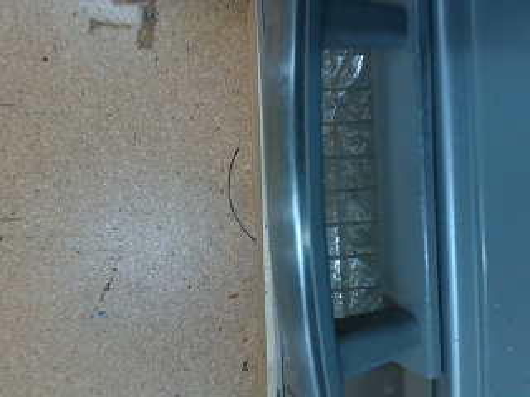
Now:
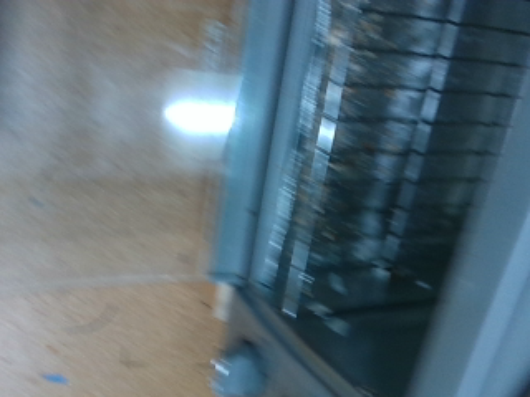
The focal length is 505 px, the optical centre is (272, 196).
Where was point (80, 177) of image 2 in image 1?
[137, 288]
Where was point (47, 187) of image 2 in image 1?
[110, 300]
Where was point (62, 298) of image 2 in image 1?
out of view
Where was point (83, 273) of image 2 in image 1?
[148, 382]
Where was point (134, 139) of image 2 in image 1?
[181, 249]
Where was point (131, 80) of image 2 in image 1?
[173, 197]
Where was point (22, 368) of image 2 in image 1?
out of view
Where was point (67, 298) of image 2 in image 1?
out of view
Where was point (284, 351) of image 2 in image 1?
out of view
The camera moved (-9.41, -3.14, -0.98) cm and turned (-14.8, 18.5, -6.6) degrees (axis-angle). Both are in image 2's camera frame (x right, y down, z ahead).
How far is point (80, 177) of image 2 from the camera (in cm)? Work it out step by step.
Same point in image 1: (137, 288)
Lens distortion: small
Without the rotation = (137, 288) rotated by (14.8, -18.5, 6.6) degrees = (-63, 131)
Disparity in x = -63 − 80 = -143 px
Pixels from centre = -63 − 272 = -335 px
Depth = (focal length × move right − pixels from centre × move ahead) / disparity = (505 × (-9.41) − (-335) × (-0.98)) / (-143) = (-4752.05 − 328.3) / (-143) = -5080.35 / (-143) = 35.5 cm
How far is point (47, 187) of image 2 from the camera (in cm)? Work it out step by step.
Same point in image 1: (110, 300)
Lens distortion: small
Without the rotation = (110, 300) rotated by (14.8, -18.5, 6.6) degrees = (-100, 141)
Disparity in x = -100 − 47 = -147 px
Pixels from centre = -100 − 272 = -372 px
Depth = (focal length × move right − pixels from centre × move ahead) / disparity = (505 × (-9.41) − (-372) × (-0.98)) / (-147) = (-4752.05 − 364.56) / (-147) = -5116.61 / (-147) = 34.8 cm
